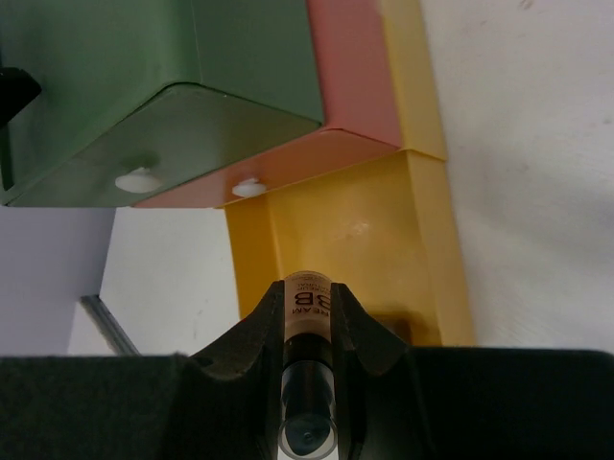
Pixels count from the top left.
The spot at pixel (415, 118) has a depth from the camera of 22.7 cm.
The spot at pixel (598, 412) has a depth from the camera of 3.1 cm.
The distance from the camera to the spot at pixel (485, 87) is 25.5 cm.
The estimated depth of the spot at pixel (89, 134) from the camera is 14.2 cm.
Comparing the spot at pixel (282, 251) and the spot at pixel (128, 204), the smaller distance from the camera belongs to the spot at pixel (128, 204).
